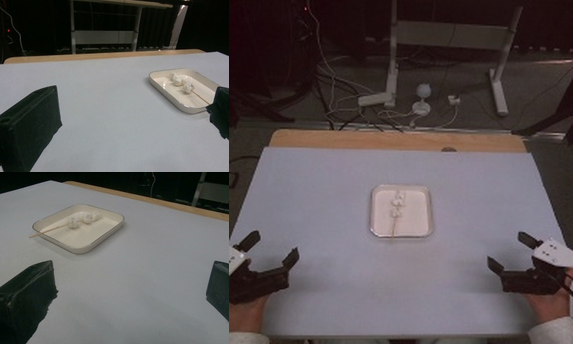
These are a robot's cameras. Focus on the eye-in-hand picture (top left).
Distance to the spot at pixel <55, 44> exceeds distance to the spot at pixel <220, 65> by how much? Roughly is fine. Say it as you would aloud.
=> one hundred fourteen centimetres
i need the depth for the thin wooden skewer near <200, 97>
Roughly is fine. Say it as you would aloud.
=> thirty-three centimetres
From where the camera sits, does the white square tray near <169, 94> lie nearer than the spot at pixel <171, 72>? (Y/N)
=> Y
